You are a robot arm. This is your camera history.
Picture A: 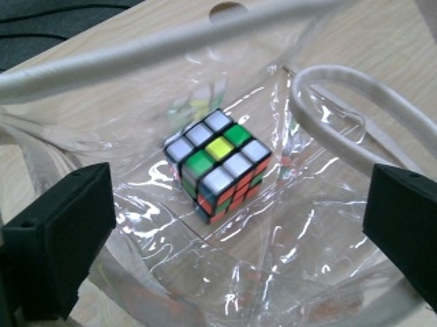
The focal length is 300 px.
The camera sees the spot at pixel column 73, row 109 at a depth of 0.295 m.
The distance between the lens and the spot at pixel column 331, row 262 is 0.241 m.
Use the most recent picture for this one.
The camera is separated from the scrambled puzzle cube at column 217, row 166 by 0.214 m.
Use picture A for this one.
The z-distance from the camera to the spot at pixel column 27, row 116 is 0.290 m.
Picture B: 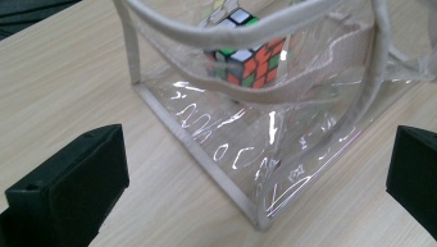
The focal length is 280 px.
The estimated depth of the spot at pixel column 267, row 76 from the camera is 0.288 m.
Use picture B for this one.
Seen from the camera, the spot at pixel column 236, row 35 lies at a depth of 0.113 m.
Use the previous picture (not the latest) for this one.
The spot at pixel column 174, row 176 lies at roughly 0.267 m from the camera.
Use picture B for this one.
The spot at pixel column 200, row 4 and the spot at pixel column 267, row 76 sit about 0.153 m from each other.
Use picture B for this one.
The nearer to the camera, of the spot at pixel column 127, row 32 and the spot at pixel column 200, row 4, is the spot at pixel column 127, row 32.
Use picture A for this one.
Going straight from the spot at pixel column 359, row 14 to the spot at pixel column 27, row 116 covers 0.394 m.
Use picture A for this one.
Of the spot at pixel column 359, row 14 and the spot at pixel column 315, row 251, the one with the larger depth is the spot at pixel column 359, row 14.
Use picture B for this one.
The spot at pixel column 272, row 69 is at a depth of 0.287 m.
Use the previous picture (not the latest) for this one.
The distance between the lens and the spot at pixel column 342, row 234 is 0.250 m.
